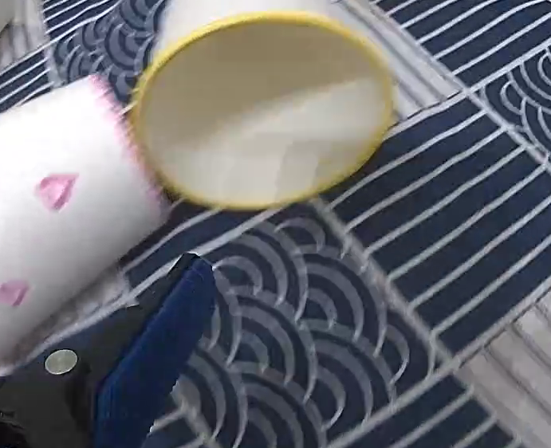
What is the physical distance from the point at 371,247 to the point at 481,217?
38 millimetres

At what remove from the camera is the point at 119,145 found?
13.0cm

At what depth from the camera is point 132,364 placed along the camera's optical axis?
85 millimetres

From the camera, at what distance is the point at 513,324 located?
0.447 feet

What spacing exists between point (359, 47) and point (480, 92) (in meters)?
0.08

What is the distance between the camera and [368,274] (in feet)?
0.50

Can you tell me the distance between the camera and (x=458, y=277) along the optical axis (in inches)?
5.78

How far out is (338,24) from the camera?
0.11 metres

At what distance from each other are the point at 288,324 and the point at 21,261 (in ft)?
0.26

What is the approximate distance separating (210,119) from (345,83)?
1.61 inches

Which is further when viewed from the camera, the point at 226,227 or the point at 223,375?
the point at 226,227

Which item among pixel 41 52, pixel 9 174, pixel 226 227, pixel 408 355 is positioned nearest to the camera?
pixel 9 174

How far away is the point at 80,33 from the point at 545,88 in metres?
0.22

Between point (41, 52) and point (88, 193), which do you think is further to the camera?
point (41, 52)

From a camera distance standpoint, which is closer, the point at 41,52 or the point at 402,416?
the point at 402,416

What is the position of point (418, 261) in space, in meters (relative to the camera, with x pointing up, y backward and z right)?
(-0.013, -0.151, 0.044)

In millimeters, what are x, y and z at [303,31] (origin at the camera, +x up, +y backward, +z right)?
(47, -114, 6)

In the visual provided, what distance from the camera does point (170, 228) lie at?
0.559ft

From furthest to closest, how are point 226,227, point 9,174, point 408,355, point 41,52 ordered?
point 41,52 → point 226,227 → point 408,355 → point 9,174

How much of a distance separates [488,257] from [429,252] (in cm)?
1.9

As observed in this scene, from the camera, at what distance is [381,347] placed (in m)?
0.14

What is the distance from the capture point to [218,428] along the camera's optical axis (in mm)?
142

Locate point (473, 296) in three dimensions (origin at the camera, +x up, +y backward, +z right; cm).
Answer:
(-2.4, -14.3, 6.0)
